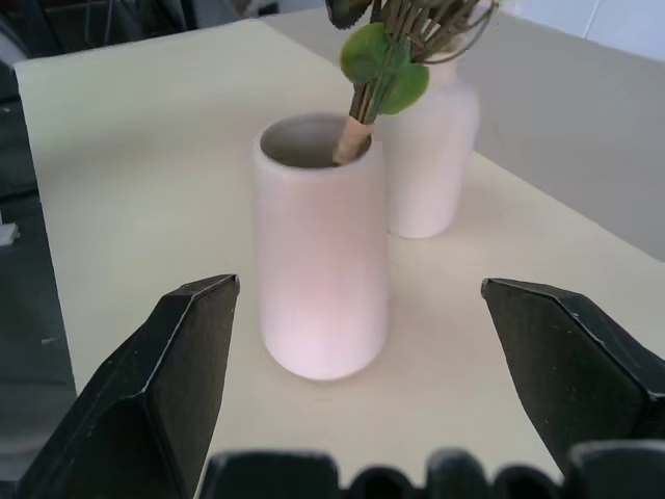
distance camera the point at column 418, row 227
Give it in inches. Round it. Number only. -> 13
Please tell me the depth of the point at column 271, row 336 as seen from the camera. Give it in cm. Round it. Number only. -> 23
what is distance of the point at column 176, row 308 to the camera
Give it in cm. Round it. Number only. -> 7
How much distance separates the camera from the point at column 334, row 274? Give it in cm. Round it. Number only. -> 20
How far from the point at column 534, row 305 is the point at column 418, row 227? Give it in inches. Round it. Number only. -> 10
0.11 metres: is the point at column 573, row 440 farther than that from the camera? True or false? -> False.
